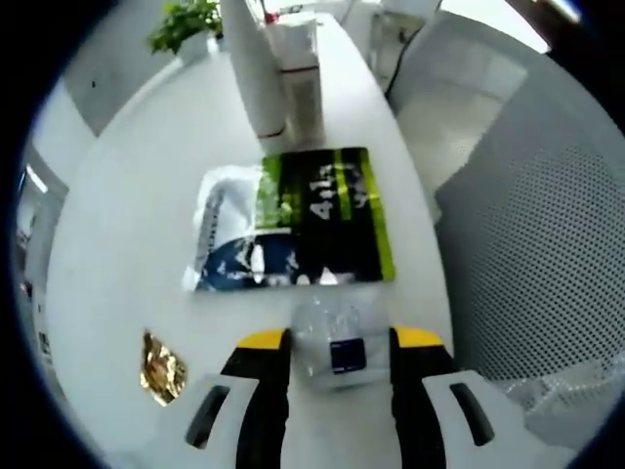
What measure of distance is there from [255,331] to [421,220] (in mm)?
145

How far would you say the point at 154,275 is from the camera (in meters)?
0.138

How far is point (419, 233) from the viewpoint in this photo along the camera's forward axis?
145mm

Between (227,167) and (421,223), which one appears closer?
(421,223)

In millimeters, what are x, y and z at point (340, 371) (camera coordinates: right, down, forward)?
(6, 82, 112)

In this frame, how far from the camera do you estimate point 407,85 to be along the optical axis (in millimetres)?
202

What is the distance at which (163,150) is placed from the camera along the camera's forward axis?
0.203 meters

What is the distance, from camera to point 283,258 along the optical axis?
0.452ft

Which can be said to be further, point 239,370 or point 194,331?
point 194,331

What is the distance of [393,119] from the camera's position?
19.5cm

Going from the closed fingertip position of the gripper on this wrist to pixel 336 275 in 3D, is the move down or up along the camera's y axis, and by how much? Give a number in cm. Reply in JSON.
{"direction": "up", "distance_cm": 2.8}

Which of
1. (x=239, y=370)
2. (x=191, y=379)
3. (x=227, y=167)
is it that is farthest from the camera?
(x=227, y=167)

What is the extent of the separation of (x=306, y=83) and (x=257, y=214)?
0.343 ft

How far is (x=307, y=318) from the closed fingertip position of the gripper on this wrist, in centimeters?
1.3

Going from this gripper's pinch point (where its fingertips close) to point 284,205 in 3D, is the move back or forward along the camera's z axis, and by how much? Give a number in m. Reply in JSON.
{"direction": "forward", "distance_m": 0.027}

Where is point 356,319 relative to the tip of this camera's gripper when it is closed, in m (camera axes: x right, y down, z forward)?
(0.019, 0.000, 0.000)

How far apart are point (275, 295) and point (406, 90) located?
0.281 m

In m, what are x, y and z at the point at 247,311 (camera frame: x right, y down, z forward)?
(-0.057, 0.048, 0.128)

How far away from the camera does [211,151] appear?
188mm

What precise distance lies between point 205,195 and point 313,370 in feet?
0.561

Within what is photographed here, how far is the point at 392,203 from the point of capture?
155mm

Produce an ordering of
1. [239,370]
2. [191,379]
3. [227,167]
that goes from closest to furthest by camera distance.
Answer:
[239,370] → [191,379] → [227,167]

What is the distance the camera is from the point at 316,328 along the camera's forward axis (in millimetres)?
123

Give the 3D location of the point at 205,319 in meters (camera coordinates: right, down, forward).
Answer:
(-0.093, 0.058, 0.125)

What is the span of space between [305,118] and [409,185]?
10.1cm

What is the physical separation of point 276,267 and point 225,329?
60mm

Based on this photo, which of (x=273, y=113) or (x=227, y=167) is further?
(x=227, y=167)
